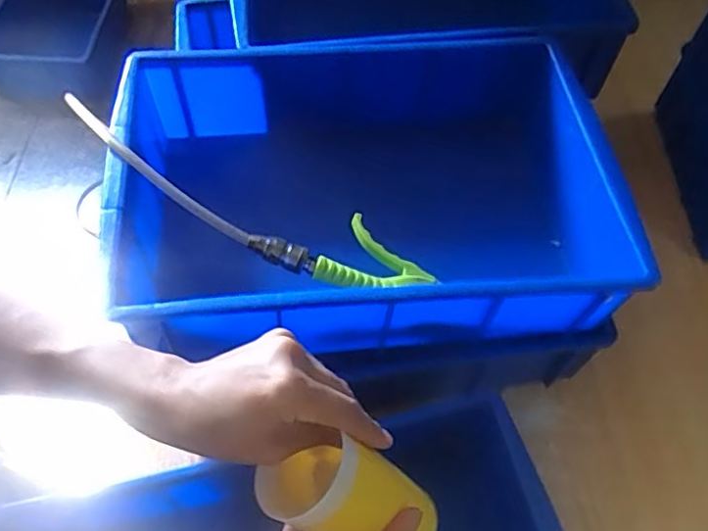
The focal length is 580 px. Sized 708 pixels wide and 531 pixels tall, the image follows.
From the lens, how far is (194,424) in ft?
1.038

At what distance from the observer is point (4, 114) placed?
1.640 m

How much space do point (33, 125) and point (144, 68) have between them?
4.310 feet

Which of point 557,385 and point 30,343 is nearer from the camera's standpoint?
point 30,343

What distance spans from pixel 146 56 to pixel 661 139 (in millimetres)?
643

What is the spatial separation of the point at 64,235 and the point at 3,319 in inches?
52.56

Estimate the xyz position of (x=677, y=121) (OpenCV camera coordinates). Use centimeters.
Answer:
(41.5, -18.4, 75.0)

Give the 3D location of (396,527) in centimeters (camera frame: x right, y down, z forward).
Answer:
(2.5, 15.8, 35.1)

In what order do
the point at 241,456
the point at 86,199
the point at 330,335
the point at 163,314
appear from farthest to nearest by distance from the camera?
1. the point at 86,199
2. the point at 330,335
3. the point at 163,314
4. the point at 241,456

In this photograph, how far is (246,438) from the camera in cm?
31.3

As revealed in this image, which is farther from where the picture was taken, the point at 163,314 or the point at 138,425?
the point at 163,314

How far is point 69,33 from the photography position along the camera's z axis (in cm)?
185.7

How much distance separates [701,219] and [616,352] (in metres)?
0.212

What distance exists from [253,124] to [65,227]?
3.869ft

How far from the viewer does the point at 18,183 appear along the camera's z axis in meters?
1.596

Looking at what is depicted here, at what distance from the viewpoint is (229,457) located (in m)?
0.324

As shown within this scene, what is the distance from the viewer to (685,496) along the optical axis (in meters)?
0.541

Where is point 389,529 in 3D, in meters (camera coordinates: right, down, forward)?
(0.021, 0.159, 0.350)

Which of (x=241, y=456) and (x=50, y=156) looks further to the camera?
(x=50, y=156)

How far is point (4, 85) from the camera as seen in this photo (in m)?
1.635

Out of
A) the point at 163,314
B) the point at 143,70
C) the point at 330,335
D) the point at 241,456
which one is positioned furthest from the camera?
the point at 143,70

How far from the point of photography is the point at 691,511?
536 mm

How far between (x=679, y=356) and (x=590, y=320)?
0.183 m
